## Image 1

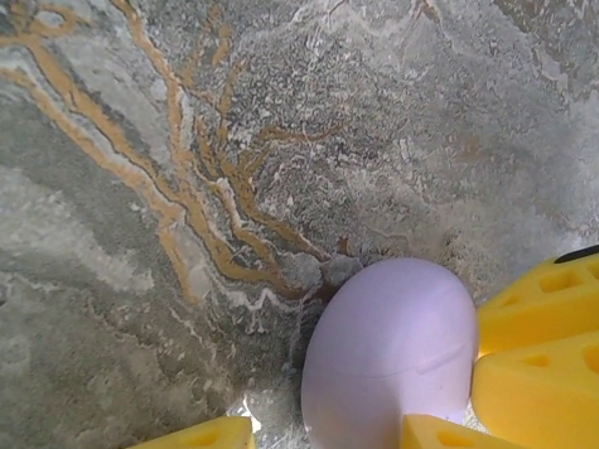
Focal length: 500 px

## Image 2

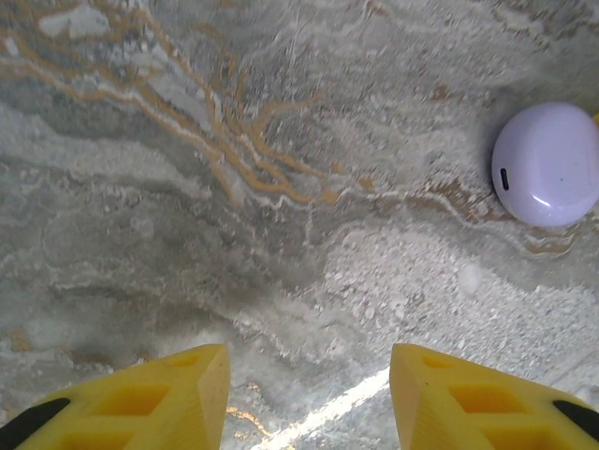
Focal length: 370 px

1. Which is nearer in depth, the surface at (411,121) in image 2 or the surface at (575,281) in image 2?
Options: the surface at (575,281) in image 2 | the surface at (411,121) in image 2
the surface at (411,121) in image 2
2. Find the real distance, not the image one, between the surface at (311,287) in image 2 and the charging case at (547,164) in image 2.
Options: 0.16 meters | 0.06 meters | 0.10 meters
0.10 meters
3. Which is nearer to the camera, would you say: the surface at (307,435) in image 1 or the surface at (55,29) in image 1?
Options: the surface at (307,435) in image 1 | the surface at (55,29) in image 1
the surface at (55,29) in image 1
